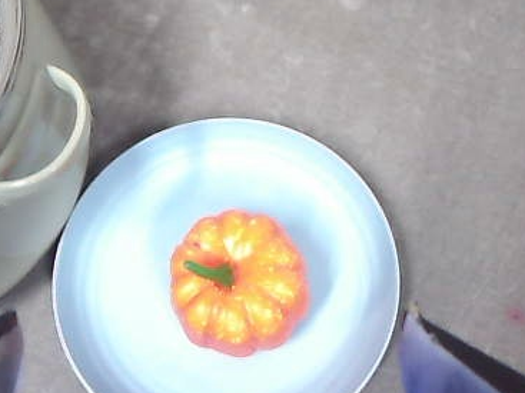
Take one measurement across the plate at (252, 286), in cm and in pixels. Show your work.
True size ≈ 19.9 cm
Endpoints: (53, 286), (398, 286)
Apparent size = 398 - 53 = 345 px
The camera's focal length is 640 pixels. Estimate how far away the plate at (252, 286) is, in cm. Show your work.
Distance from the camera = focal length · true size / apparent size = 640 · 19.9 / 345 = 36.9 cm
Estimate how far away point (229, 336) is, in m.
0.334
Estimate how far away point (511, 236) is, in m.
0.388
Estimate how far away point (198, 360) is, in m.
0.377
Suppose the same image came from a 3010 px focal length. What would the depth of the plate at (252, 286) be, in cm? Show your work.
Distance from the camera = focal length · true size / apparent size = 3010 · 19.9 / 345 = 173.6 cm
